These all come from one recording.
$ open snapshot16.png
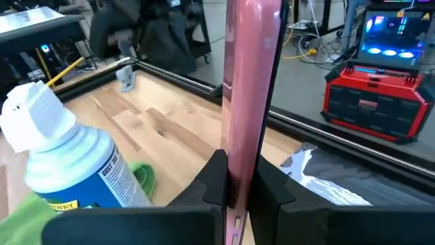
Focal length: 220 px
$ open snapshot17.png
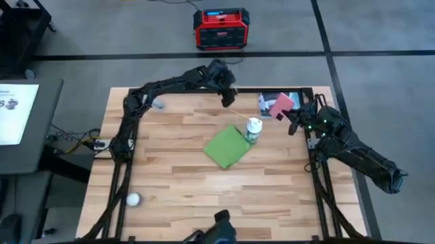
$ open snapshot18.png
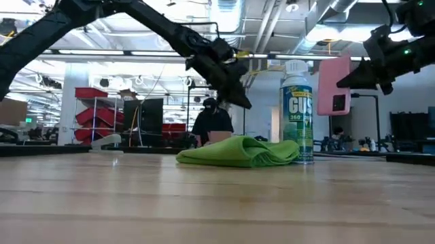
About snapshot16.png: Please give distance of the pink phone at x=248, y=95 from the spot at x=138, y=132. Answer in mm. 448 millimeters
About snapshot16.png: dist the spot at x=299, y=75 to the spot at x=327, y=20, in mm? 1188 millimeters
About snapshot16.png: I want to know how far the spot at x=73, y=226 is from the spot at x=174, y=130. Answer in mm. 424 millimeters
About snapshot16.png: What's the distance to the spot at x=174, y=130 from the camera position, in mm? 455 millimeters
